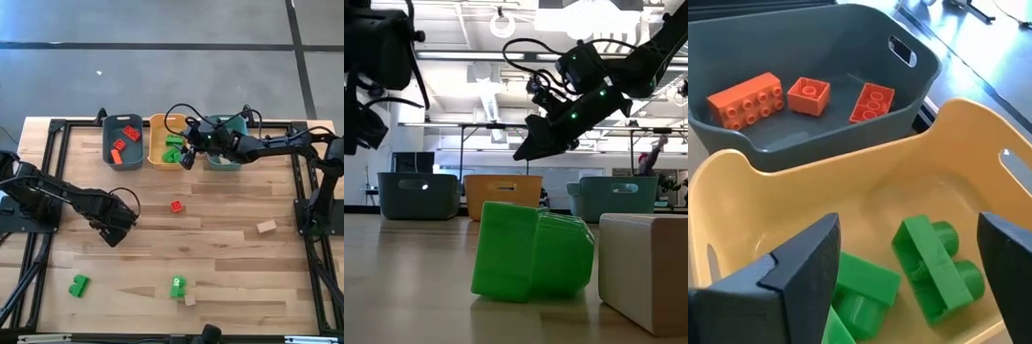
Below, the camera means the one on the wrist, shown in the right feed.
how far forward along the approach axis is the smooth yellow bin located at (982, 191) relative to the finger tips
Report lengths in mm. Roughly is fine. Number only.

134

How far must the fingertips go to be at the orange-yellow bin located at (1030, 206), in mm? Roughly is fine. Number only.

138

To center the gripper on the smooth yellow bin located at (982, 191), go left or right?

right

